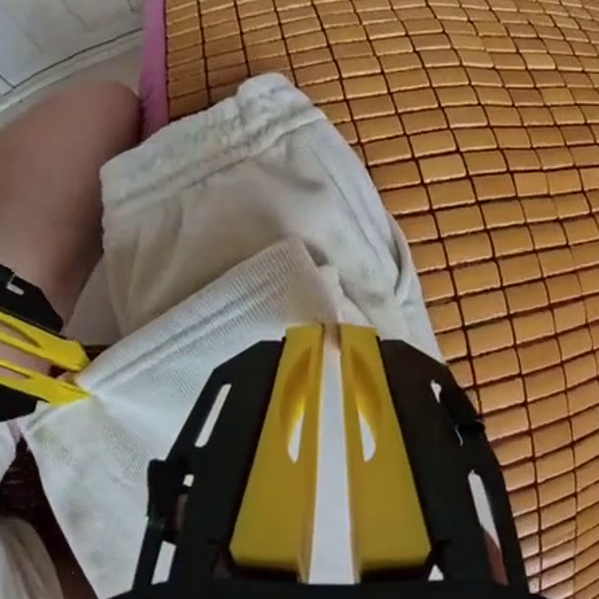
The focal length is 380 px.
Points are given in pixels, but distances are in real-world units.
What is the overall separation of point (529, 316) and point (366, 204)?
0.151 metres

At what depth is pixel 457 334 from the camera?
247 millimetres

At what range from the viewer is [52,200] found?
24.7cm

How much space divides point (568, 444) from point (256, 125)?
0.321 metres

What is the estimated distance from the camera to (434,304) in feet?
0.825

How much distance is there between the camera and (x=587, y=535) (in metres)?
0.222

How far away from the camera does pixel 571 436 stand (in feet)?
0.767

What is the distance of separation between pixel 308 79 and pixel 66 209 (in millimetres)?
217

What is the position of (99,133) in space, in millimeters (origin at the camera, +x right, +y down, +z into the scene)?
(-171, -142, 281)

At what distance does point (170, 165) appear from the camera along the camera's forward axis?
226 millimetres

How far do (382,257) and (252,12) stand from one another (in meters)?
0.291

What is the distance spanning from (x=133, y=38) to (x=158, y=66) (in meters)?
0.833

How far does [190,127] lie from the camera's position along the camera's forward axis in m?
0.221

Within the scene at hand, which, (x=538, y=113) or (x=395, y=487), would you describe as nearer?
(x=395, y=487)

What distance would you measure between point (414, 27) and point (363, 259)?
257mm

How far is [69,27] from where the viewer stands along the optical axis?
76.5 cm

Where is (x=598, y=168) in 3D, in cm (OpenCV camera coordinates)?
(26.3, -12.2, 25.9)

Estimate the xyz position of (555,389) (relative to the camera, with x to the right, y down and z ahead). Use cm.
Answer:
(19.2, 6.6, 23.7)

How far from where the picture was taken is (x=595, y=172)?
0.258 meters

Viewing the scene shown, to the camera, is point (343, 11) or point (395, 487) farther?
point (343, 11)
